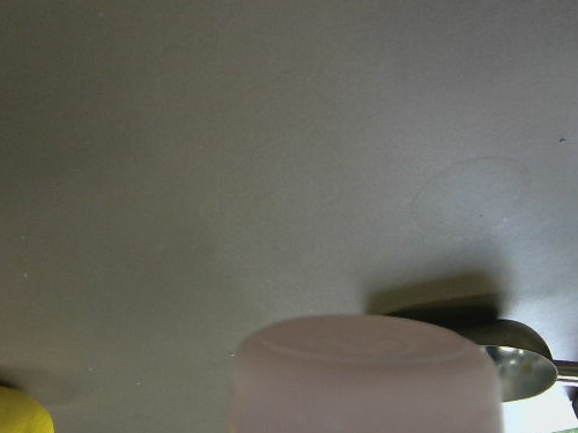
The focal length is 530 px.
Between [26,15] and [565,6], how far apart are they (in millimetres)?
211

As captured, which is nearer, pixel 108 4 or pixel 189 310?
pixel 108 4

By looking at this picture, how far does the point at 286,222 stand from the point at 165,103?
10.5 cm

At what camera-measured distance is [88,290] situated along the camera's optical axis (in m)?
0.336

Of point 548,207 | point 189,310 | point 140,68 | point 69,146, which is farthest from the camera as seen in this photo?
point 189,310

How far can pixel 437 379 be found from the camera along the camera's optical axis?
0.220 metres

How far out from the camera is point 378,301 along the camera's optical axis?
39.1 cm

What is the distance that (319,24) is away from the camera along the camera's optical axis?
20.9 centimetres

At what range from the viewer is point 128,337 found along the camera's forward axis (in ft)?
1.277

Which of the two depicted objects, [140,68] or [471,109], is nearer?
[140,68]

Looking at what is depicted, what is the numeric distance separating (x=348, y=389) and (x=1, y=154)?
21.6cm

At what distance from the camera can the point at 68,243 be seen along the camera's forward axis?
299 millimetres

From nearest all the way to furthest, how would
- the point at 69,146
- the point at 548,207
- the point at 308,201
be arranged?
1. the point at 69,146
2. the point at 308,201
3. the point at 548,207

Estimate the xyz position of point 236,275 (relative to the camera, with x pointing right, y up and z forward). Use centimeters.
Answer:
(-3.3, -3.7, 34.2)

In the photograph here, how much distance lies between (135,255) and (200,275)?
1.72 inches

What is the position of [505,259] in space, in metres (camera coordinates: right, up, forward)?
(0.149, -0.029, 0.365)

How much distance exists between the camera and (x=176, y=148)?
0.252m

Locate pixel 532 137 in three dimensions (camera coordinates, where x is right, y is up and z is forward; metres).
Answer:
(0.126, 0.041, 0.273)

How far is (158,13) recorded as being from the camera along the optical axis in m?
0.198

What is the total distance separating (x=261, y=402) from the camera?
0.313 feet

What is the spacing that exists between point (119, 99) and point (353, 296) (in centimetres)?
22.1

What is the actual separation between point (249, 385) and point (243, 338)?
31.6cm

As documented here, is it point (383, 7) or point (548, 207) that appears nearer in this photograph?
point (383, 7)
